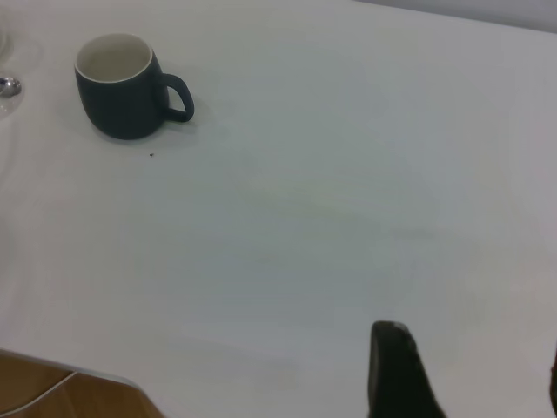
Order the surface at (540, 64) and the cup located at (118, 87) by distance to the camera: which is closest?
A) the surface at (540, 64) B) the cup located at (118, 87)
B
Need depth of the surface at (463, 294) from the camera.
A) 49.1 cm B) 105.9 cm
A
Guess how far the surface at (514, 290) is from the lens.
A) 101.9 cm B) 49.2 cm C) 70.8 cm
B
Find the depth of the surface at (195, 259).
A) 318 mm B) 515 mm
B
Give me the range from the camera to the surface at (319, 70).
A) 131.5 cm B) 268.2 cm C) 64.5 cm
C
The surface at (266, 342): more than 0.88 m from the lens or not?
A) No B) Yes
A
